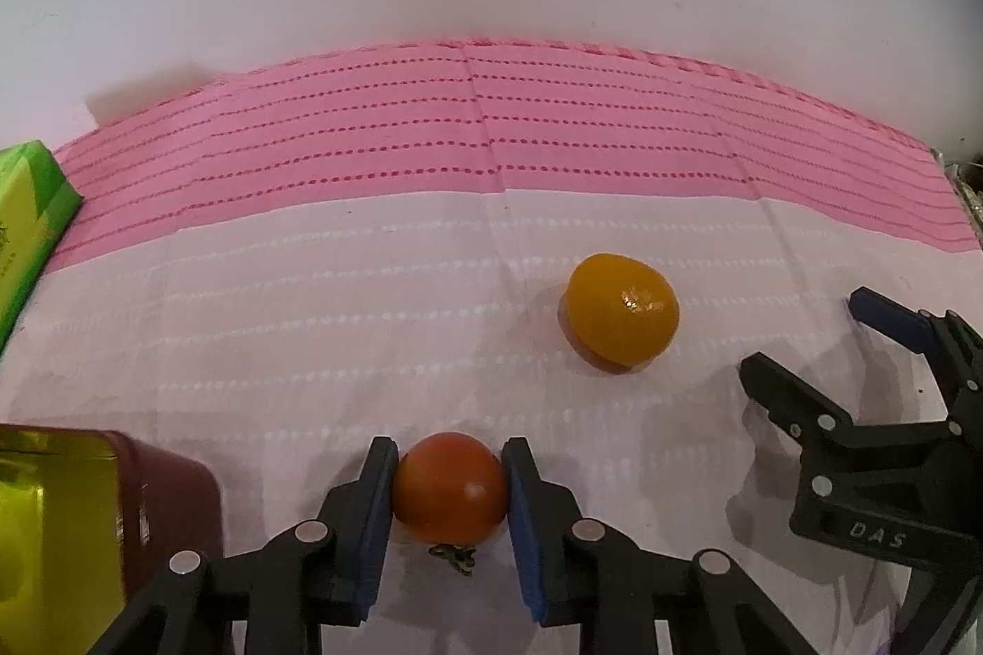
Input: Please work out how wide the small red tomato at (449, 490) is.
1. 0.4 inches 2. 0.7 inches 3. 0.2 inches 4. 1.2 inches
Output: 4
Input: Please tell me the depth of the small red tomato at (449, 490) as seen from the camera.
1. 7.9 inches 2. 3.9 inches 3. 5.5 inches
Output: 2
Input: need distance the orange fruit at (622, 310) to the small red tomato at (449, 490)
1. 4.2 inches 2. 2.9 inches
Output: 2
Input: Camera-to-orange fruit at (622, 310) range?
1. 2.8 inches 2. 1.6 inches 3. 8.4 inches 4. 4.8 inches
Output: 4
